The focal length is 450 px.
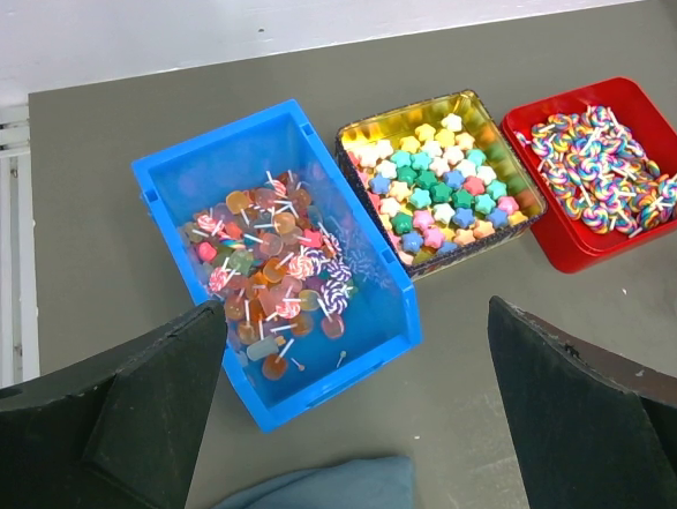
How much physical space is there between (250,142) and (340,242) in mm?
125

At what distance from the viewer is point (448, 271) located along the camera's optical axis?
1.554 ft

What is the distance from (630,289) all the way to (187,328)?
1.659 ft

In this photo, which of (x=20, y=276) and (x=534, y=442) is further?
(x=20, y=276)

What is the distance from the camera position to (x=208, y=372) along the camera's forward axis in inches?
5.26

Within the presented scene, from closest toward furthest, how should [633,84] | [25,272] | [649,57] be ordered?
[25,272] < [633,84] < [649,57]

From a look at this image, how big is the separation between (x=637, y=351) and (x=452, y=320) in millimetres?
196

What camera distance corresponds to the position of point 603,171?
0.512 meters

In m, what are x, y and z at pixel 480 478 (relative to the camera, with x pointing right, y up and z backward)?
(0.128, -0.201, -0.400)

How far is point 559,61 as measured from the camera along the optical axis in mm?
597

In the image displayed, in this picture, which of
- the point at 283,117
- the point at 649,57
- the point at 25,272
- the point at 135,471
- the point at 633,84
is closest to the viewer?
the point at 135,471

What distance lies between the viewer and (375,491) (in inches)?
14.29

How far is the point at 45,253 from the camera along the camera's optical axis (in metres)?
0.459

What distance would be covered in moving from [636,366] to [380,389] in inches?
13.86

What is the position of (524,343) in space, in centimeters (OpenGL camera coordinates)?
(4.8, -2.3, -11.4)

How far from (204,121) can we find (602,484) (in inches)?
20.87

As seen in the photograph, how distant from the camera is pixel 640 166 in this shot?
524mm

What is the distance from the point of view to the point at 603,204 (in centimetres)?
49.6

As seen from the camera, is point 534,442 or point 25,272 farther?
point 25,272

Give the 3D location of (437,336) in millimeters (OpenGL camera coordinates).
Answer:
(99, -82, -447)

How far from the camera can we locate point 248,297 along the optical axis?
0.430 metres

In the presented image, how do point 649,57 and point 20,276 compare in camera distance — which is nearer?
point 20,276

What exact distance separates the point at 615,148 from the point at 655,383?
541 mm
